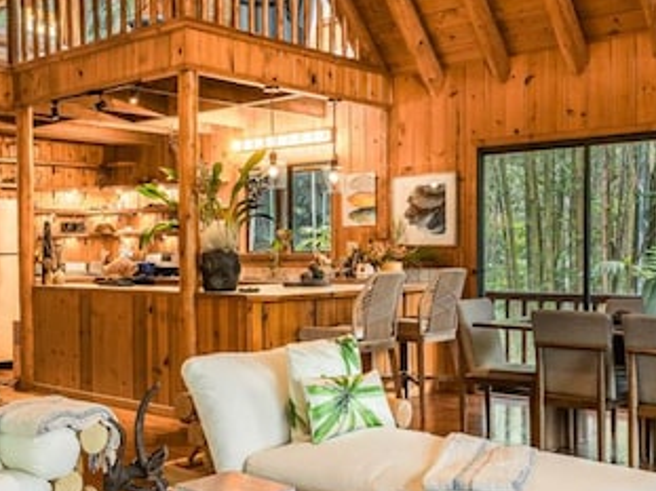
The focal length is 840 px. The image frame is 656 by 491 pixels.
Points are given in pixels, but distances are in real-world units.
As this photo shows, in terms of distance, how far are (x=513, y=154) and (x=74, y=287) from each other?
3856 mm

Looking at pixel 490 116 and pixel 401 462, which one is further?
pixel 490 116

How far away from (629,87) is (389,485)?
493 centimetres

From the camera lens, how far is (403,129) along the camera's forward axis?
8.03 metres

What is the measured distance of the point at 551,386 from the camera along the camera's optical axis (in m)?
4.54

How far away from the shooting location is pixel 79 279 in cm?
860

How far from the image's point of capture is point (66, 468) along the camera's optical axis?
9.54 ft

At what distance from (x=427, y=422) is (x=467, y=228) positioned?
86.8 inches

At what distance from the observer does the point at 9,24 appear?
6989 mm

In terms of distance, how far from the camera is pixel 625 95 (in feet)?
22.7

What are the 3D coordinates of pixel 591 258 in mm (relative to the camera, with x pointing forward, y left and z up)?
(7176, -2084, -110)

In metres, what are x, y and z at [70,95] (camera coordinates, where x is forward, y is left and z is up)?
(6.60, 2.06, 1.21)

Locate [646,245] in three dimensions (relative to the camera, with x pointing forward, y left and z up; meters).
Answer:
(6.99, -2.43, -0.01)

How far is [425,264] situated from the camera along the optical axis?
776 cm

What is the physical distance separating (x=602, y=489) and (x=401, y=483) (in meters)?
0.62

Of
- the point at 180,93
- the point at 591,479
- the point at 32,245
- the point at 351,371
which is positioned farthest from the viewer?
the point at 32,245

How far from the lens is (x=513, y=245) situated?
7531mm

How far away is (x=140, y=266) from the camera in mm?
7355

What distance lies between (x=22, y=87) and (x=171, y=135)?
9.24ft

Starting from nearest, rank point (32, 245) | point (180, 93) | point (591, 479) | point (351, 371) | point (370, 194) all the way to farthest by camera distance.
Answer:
point (591, 479)
point (351, 371)
point (180, 93)
point (32, 245)
point (370, 194)

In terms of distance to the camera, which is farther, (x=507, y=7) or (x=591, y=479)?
(x=507, y=7)

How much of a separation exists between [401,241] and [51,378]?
3350mm

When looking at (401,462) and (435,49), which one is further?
(435,49)
